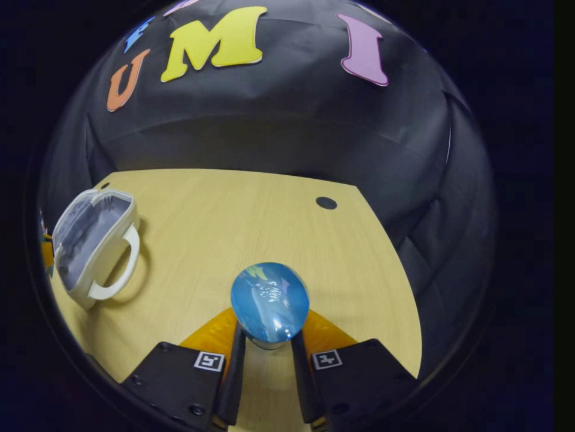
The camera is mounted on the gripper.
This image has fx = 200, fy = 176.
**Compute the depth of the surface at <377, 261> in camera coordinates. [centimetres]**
About 35.0 cm.

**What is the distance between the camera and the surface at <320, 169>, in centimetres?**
About 64.1 cm.

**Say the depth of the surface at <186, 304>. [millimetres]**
About 222 mm.

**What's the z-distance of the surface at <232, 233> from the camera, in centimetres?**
About 36.6 cm.

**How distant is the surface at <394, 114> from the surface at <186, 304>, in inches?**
About 30.1 in.

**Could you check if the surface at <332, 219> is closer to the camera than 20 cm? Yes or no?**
No.

